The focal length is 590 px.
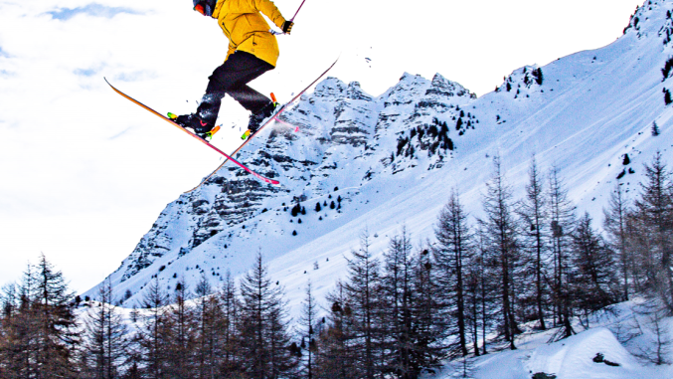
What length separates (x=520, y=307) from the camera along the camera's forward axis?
3449 cm

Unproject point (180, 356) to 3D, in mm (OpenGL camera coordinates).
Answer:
(-8105, -8500, -30557)

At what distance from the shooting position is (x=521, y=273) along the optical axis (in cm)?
3341

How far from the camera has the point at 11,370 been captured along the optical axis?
83.4 ft

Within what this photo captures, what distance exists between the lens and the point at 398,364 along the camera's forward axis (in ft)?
96.9

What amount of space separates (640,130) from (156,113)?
211ft

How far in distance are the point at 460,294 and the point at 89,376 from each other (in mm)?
19606

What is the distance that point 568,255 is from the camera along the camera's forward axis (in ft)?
109

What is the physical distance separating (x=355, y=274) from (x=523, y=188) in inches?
1400

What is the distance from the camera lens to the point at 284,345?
33350 millimetres

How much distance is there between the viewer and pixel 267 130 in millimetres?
11220

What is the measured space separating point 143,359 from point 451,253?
1797 centimetres

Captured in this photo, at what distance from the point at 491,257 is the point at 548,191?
968 inches

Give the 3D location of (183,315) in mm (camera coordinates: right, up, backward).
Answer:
(-9079, -7331, -34707)

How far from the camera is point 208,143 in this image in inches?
396

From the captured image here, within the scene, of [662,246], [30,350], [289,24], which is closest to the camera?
[289,24]

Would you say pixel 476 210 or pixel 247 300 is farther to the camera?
pixel 476 210

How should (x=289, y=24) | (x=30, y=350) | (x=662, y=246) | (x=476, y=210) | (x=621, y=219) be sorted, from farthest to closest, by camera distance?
(x=476, y=210) → (x=621, y=219) → (x=662, y=246) → (x=30, y=350) → (x=289, y=24)

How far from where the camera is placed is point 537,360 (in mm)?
25953

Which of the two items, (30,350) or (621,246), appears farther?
(621,246)

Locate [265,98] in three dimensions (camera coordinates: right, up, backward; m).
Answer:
(-1.14, 1.45, -9.17)

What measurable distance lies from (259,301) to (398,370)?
8.18 m

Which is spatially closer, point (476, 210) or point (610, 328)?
point (610, 328)
